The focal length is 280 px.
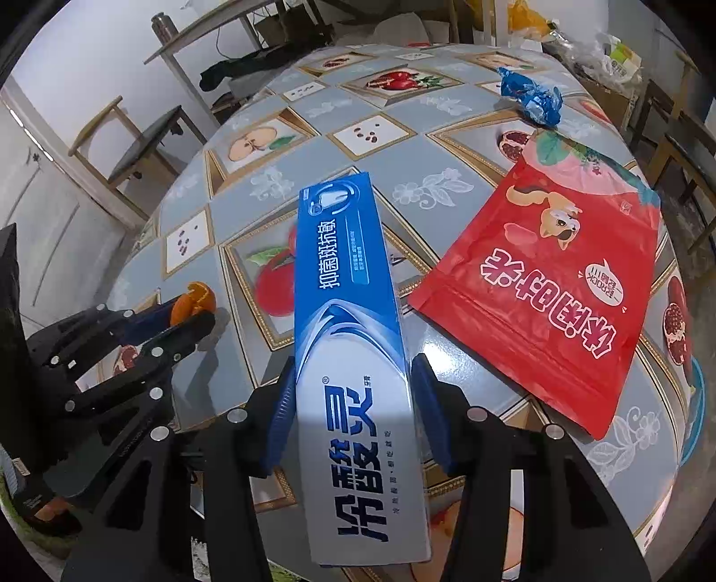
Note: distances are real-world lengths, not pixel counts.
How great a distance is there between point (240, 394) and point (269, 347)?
36 mm

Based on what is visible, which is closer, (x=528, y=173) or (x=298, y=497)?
(x=298, y=497)

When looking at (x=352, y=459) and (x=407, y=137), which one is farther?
(x=407, y=137)

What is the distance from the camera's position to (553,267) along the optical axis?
132mm

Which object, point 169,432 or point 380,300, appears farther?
point 380,300

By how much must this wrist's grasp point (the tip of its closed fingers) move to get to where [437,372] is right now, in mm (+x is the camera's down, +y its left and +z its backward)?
(2, -42, -5)

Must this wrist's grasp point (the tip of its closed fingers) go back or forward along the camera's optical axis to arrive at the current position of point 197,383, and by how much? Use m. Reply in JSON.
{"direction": "forward", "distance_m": 0.035}

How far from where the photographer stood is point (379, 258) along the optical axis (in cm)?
12.7

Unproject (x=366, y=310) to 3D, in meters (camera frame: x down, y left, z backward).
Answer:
(0.006, -0.005, -0.116)

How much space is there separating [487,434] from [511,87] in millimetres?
319

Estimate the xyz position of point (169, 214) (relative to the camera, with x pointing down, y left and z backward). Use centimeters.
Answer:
(-9.8, 21.9, -26.4)

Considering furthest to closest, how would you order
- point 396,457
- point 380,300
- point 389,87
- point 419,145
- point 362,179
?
point 389,87
point 419,145
point 362,179
point 380,300
point 396,457

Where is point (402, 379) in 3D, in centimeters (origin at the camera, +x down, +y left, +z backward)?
(3.1, -1.8, -10.0)

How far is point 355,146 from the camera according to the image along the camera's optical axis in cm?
22.9

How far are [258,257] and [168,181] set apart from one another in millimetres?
1388

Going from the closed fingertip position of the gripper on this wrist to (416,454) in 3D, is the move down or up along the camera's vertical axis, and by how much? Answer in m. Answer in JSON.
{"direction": "down", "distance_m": 0.019}

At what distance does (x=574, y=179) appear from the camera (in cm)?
14.8

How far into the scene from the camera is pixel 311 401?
4.02 inches

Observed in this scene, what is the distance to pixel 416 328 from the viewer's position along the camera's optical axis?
0.146 meters

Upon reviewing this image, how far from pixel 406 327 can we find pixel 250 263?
0.123 meters

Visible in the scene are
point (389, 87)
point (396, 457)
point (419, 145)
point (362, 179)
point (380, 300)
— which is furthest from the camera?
point (389, 87)

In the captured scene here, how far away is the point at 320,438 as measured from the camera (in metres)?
0.094

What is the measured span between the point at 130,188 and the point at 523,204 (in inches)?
58.52

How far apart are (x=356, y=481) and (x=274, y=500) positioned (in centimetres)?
7.7

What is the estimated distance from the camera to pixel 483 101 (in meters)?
0.228

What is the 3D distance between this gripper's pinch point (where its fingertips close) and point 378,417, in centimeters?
3.7

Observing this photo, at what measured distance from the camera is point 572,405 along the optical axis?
0.101m
